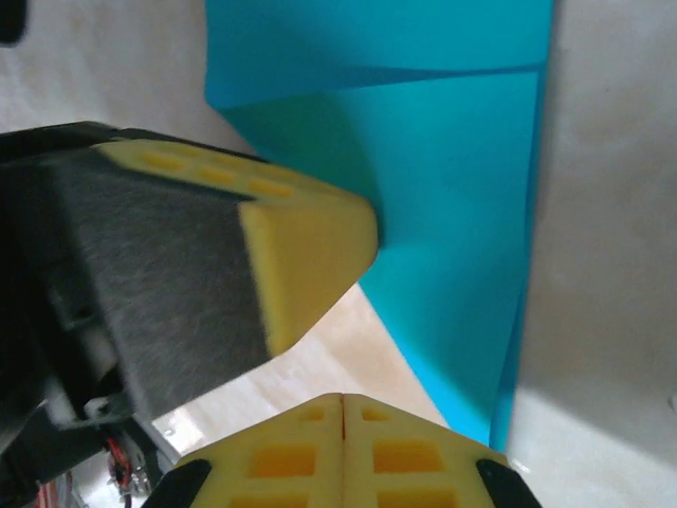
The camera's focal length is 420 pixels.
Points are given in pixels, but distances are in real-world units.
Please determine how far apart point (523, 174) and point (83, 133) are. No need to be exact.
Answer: Best guess: 4 inches.
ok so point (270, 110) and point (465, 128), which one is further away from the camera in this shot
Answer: Farther: point (270, 110)
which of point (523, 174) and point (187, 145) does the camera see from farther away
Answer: Farther: point (187, 145)
